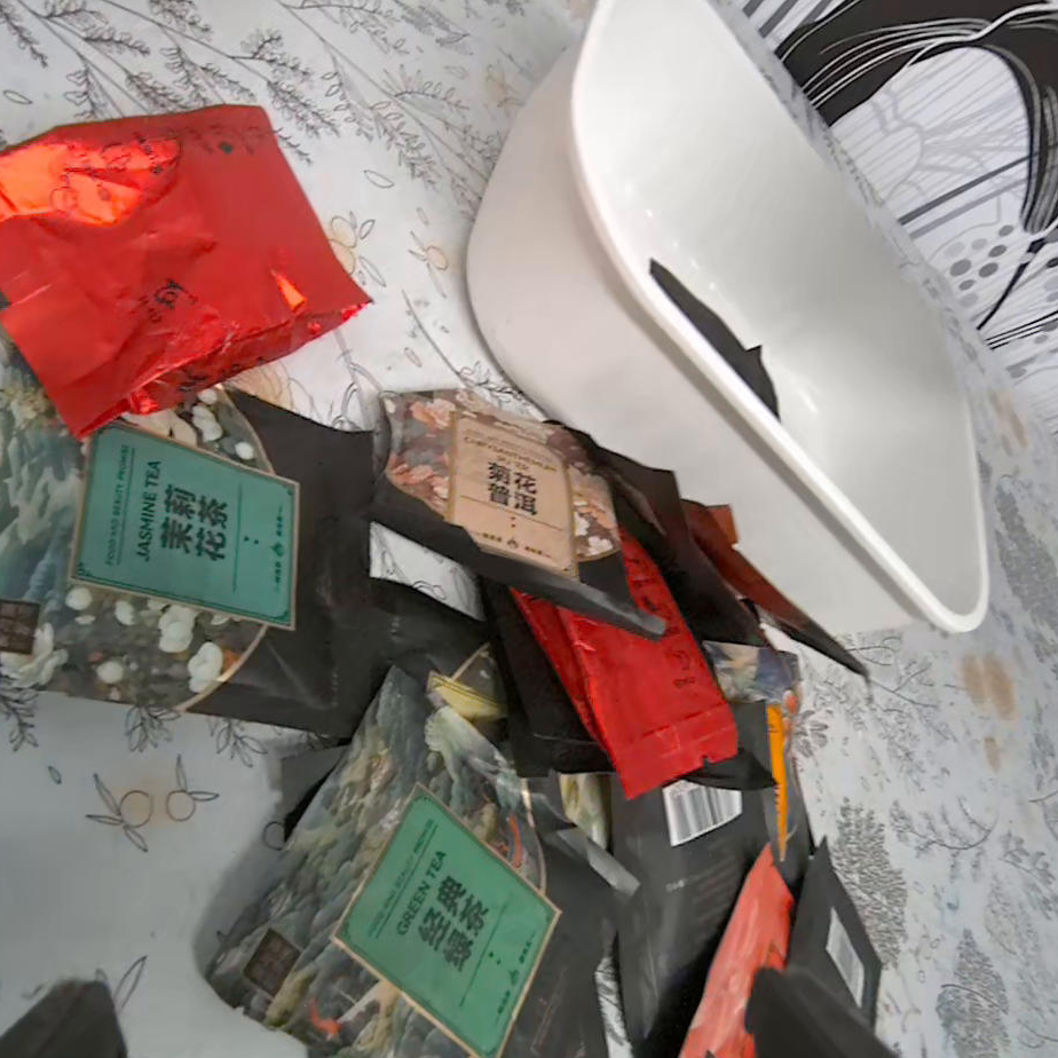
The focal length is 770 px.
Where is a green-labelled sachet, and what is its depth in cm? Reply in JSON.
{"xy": [448, 916], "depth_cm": 17.6}
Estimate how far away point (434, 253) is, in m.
0.258
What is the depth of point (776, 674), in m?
0.274
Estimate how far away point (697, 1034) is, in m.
0.219
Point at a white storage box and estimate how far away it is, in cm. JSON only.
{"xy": [733, 238], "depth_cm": 34.6}
